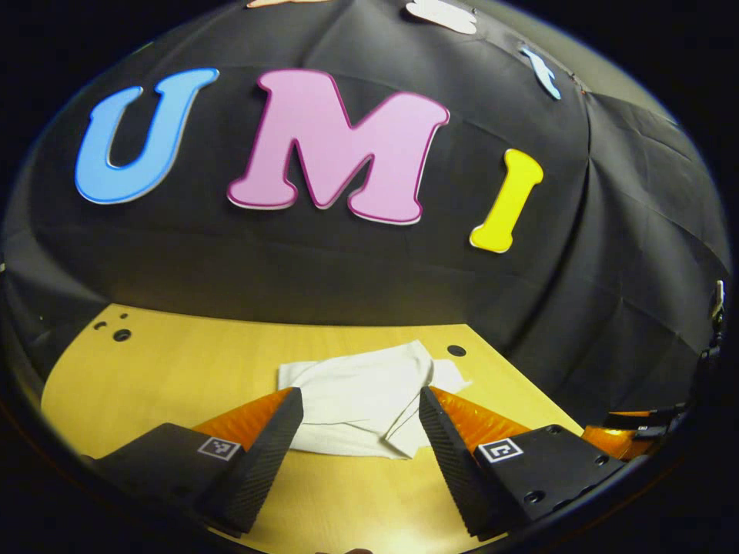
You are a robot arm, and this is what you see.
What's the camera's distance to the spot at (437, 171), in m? 0.403 meters
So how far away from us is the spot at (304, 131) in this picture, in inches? 12.3 inches
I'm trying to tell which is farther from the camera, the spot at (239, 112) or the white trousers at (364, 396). the white trousers at (364, 396)
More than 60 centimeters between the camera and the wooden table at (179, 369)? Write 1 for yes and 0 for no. 0
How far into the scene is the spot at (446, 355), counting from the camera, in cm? 56.3 centimeters
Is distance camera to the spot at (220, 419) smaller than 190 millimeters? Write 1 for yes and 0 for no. 1
